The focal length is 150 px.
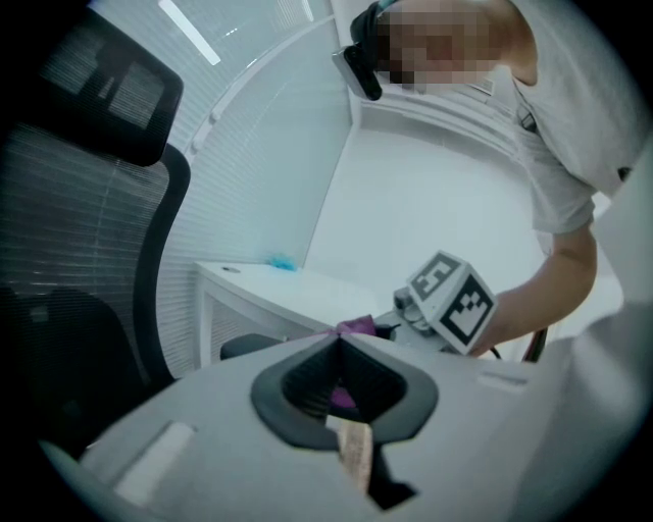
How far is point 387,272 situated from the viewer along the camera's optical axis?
1.310 m

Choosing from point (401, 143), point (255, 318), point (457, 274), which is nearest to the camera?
point (457, 274)

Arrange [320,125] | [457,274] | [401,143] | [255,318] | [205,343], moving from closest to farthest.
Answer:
[457,274] → [255,318] → [205,343] → [320,125] → [401,143]

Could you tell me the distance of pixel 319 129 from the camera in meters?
0.884

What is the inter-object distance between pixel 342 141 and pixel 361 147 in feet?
1.311

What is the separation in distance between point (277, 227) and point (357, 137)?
168.1 cm

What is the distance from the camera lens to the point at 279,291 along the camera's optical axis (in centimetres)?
43.4

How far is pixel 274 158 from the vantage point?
641 mm

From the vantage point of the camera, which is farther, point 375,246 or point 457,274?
point 375,246

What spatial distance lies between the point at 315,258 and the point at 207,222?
40.02 inches

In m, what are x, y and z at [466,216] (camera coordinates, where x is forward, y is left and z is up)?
(1.263, -1.426, 0.445)

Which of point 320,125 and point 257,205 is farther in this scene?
point 320,125

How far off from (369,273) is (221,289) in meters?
1.156

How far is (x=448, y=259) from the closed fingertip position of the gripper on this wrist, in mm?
124

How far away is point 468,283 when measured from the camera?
0.334ft

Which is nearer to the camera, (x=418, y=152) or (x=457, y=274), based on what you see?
(x=457, y=274)

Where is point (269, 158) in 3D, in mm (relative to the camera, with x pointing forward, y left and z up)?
(611, 279, 468)

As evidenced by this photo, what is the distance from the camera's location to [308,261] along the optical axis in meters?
1.412

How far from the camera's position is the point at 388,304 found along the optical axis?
4.163 feet

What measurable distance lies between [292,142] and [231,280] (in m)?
0.769

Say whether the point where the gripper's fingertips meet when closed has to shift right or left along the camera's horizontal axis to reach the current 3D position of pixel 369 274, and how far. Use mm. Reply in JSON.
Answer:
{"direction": "right", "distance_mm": 343}

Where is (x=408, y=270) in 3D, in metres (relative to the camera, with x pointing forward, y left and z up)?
(1.286, -0.702, -0.104)

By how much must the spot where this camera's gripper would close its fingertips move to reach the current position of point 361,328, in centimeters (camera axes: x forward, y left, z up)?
(7.7, -3.3, -3.7)

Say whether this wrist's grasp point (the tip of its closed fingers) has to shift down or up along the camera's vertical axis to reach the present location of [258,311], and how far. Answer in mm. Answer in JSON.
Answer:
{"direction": "down", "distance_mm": 77}

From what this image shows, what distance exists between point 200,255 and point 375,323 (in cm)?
58.6

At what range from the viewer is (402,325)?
162 mm

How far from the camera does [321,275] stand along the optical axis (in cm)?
107.0
